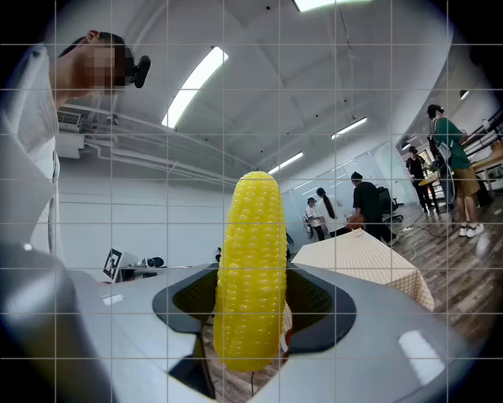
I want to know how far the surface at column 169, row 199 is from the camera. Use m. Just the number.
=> 2.16
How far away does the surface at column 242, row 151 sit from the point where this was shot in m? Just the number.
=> 3.71
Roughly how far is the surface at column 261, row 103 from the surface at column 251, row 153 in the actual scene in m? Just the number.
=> 1.79
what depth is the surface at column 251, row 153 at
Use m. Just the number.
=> 3.95
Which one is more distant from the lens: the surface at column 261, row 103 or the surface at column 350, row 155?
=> surface at column 350, row 155
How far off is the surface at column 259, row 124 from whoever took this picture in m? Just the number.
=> 2.84
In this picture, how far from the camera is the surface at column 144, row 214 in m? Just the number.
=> 1.66
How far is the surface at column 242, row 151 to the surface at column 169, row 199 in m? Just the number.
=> 2.64
